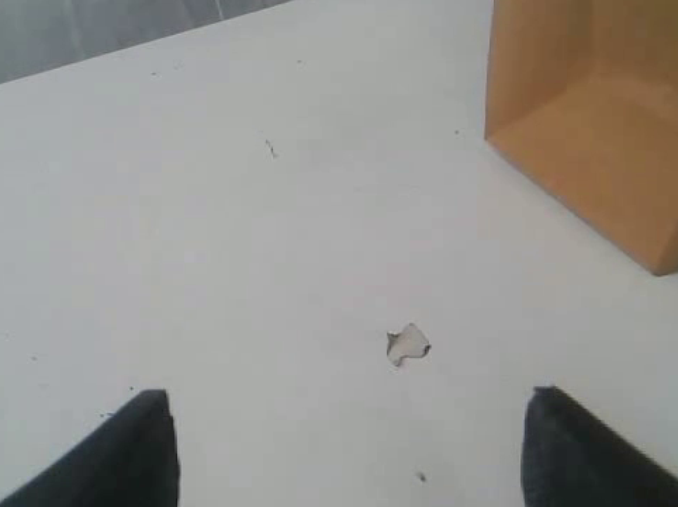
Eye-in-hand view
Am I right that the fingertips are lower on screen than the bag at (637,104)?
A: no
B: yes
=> B: yes
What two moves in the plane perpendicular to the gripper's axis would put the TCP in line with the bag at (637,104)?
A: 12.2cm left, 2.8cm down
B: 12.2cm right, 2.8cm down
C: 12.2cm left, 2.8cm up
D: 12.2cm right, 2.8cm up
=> D: 12.2cm right, 2.8cm up
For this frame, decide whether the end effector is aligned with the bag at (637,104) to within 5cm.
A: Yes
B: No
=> B: No
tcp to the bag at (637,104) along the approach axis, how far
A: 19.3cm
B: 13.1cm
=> A: 19.3cm
